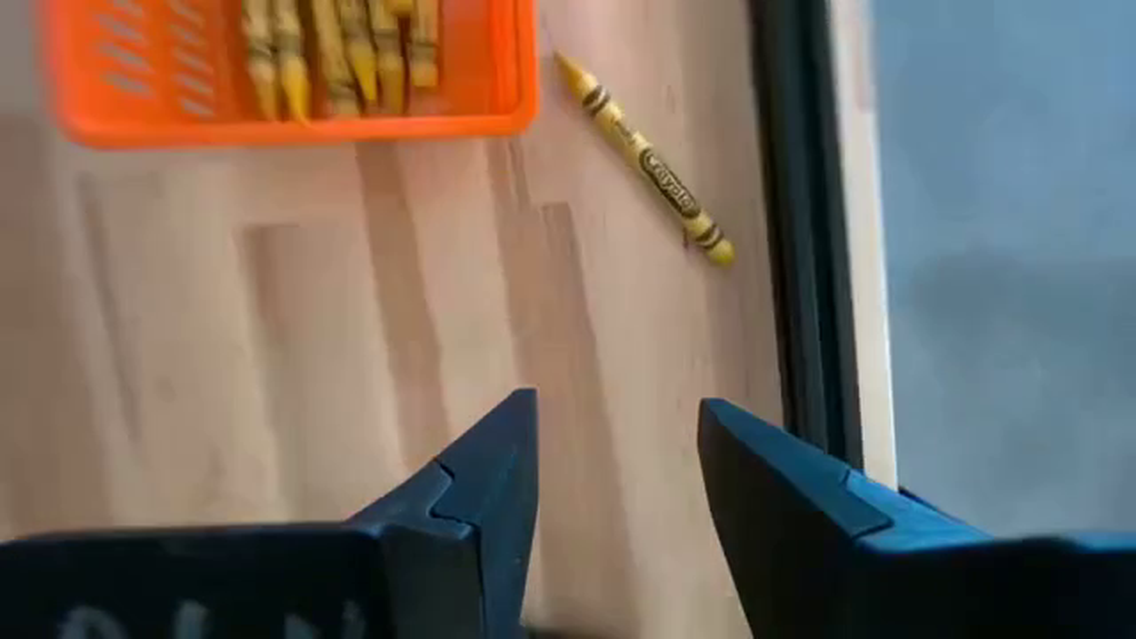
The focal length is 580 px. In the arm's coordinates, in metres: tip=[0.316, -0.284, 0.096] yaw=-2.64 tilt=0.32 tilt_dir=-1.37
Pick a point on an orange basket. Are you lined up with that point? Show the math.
Orange basket: pixel (144, 54)
Where the gripper would land: (580, 357)
Error right in the picture ≈ -0.124 m
Error up in the picture ≈ 0.088 m
Picture right, in the arm's axes = (cos(yaw), sin(yaw)) = (cos(-2.64), sin(-2.64)) = (-0.877, -0.481)
Picture up, in the arm's axes = (-sin(yaw), cos(yaw)) = (0.481, -0.877)
Move = error right × picture right + error up × picture up = -0.124 × (-0.877, -0.481) + 0.088 × (0.481, -0.877) = (0.151, -0.018) m
New position = tip + move = (0.316, -0.284) + (0.151, -0.018) = (0.467, -0.302) m
Distance to move = √(0.151² + (-0.018)²) = 0.152 m
Lined up (within 0.02 m)? 0.152 ≥ 0.02, so no
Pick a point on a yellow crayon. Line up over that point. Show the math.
Yellow crayon: pixel (590, 91)
Where the gripper would land: (580, 357)
Error right in the picture ≈ 0.003 m
Error up in the picture ≈ 0.093 m
Picture right, in the arm's axes = (cos(yaw), sin(yaw)) = (cos(-2.64), sin(-2.64)) = (-0.877, -0.481)
Picture up, in the arm's axes = (-sin(yaw), cos(yaw)) = (0.481, -0.877)
Move = error right × picture right + error up × picture up = 0.003 × (-0.877, -0.481) + 0.093 × (0.481, -0.877) = (0.042, -0.083) m
New position = tip + move = (0.316, -0.284) + (0.042, -0.083) = (0.358, -0.367) m
Distance to move = √(0.042² + (-0.083)²) = 0.093 m
Lined up already (within 0.02 m)? 0.093 ≥ 0.02, so no
